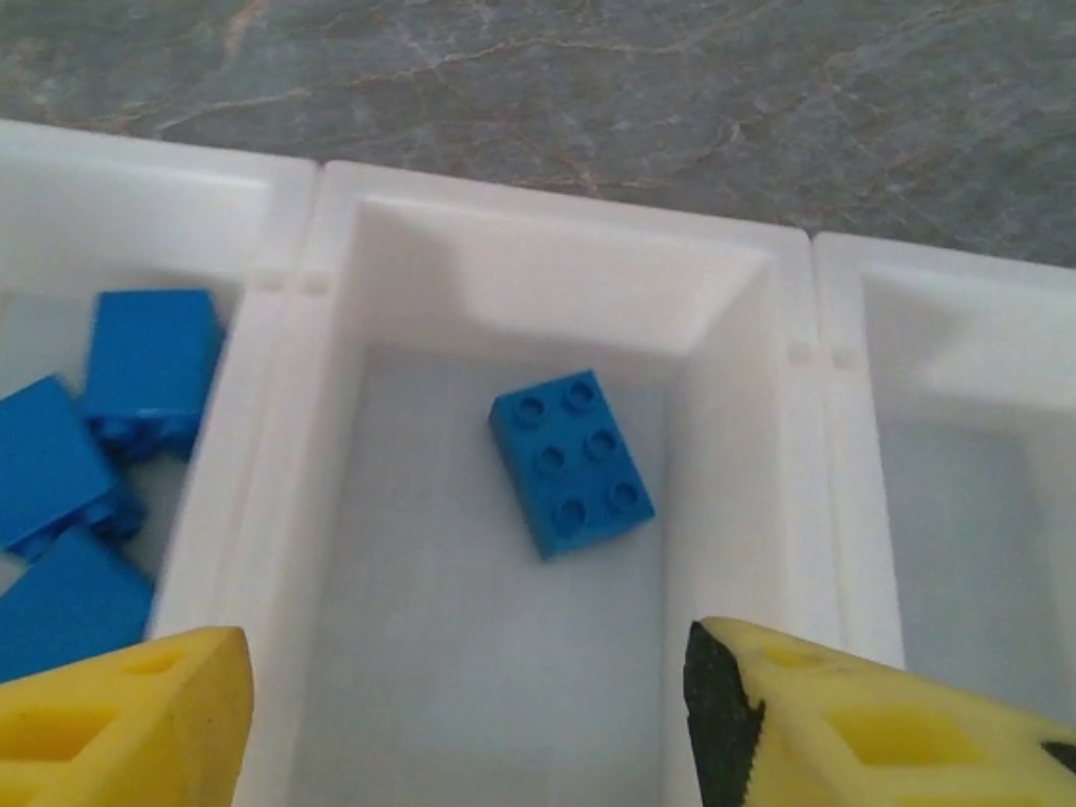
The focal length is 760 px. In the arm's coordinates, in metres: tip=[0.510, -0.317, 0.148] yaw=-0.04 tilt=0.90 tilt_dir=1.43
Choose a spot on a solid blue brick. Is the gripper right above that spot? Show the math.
Solid blue brick: at (81, 605)
Spot straight below the gripper: (411, 705)
Error right in the image ≈ -0.082 m
Error up in the image ≈ 0.021 m
Image right, in the arm's axes = (cos(yaw), sin(yaw)) = (cos(-0.04), sin(-0.04)) = (0.999, -0.040)
Image up, in the arm's axes = (-sin(yaw), cos(yaw)) = (0.040, 0.999)
Move = error right × image right + error up × image up = -0.082 × (0.999, -0.040) + 0.021 × (0.040, 0.999) = (-0.081, 0.024) m
Goal = tip + move = (0.510, -0.317) + (-0.081, 0.024) = (0.429, -0.293) m
Distance to move = √((-0.081)² + 0.024²) = 0.084 m
Lined up (within 0.02 m)? 0.084 ≥ 0.02, so no
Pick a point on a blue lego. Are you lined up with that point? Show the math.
Blue lego: at (582, 494)
Spot straight below the gripper: (411, 705)
Error right in the image ≈ 0.046 m
Error up in the image ≈ 0.054 m
Image right, in the arm's axes = (cos(yaw), sin(yaw)) = (cos(-0.04), sin(-0.04)) = (0.999, -0.040)
Image up, in the arm's axes = (-sin(yaw), cos(yaw)) = (0.040, 0.999)
Move = error right × image right + error up × image up = 0.046 × (0.999, -0.040) + 0.054 × (0.040, 0.999) = (0.048, 0.052) m
Goal = tip + move = (0.510, -0.317) + (0.048, 0.052) = (0.558, -0.265) m
Distance to move = √(0.048² + 0.052²) = 0.071 m
Lined up (within 0.02 m)? 0.071 ≥ 0.02, so no
